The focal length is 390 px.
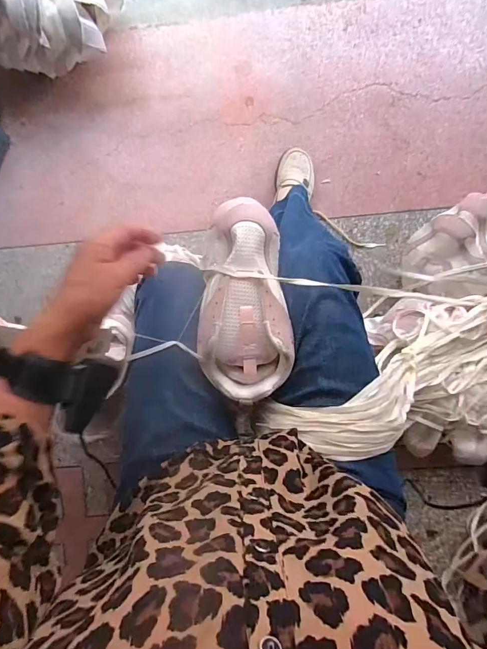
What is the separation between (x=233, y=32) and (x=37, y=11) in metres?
0.452

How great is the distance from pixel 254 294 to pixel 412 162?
72.0 centimetres

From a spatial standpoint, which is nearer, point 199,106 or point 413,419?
point 413,419

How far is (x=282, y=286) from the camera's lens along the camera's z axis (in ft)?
1.642

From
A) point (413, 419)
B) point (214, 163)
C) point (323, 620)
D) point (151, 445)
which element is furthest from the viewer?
point (214, 163)

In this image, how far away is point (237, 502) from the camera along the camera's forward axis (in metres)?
0.332

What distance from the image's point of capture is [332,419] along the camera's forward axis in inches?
17.93

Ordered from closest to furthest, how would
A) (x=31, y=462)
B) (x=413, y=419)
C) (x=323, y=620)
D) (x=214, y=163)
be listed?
(x=323, y=620)
(x=31, y=462)
(x=413, y=419)
(x=214, y=163)

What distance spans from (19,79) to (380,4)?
0.945 m

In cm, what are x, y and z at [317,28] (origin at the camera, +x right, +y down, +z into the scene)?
(18.4, -73.6, 100.3)

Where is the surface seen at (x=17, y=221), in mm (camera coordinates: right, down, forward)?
(-547, -247, 931)

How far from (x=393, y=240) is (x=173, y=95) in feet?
2.103

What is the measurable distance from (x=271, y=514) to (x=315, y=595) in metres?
0.103

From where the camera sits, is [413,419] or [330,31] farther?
[330,31]

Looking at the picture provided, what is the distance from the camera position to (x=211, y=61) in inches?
38.80

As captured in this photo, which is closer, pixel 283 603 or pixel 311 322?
pixel 283 603

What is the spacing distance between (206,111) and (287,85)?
0.689ft

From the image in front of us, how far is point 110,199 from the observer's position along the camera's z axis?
36.82 inches

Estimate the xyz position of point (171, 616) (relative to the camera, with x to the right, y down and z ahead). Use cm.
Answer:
(-3.8, 15.5, 20.3)

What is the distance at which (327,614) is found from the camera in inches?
8.18

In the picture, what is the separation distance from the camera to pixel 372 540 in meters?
0.268

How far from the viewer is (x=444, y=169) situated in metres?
0.962

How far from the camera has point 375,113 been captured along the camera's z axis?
97.9 cm
